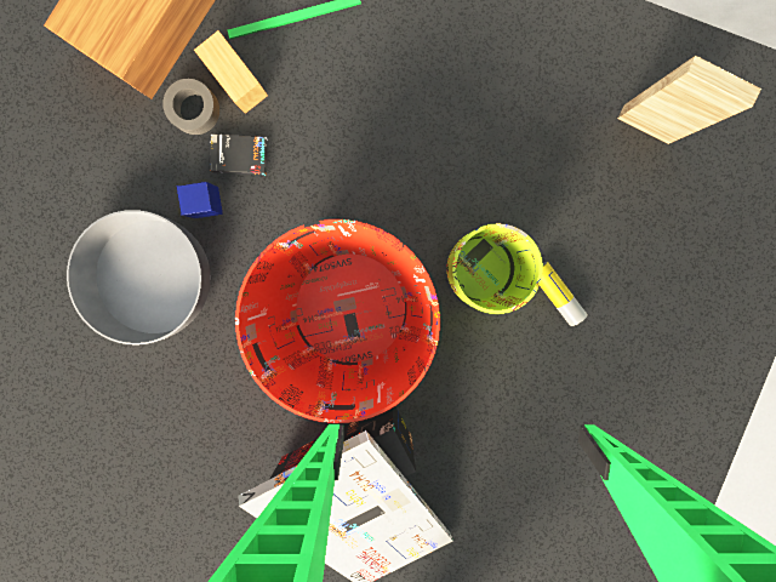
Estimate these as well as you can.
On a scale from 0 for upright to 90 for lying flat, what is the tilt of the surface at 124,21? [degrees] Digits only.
90
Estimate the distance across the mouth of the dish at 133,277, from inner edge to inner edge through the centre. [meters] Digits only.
0.131
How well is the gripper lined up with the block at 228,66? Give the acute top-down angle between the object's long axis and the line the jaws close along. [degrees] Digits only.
52
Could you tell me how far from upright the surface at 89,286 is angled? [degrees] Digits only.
11
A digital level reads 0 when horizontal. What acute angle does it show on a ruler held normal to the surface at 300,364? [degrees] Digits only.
12
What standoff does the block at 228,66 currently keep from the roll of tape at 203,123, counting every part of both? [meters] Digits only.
0.014
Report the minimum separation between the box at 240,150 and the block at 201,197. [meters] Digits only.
0.015
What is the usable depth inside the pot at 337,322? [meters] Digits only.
0.133
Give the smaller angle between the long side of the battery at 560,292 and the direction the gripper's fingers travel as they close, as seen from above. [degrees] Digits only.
52
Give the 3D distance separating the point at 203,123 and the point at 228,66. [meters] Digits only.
0.062
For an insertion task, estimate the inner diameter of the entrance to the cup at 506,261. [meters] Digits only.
0.073
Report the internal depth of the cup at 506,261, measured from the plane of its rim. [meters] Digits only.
0.086
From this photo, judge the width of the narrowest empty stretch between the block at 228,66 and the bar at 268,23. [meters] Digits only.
0.007
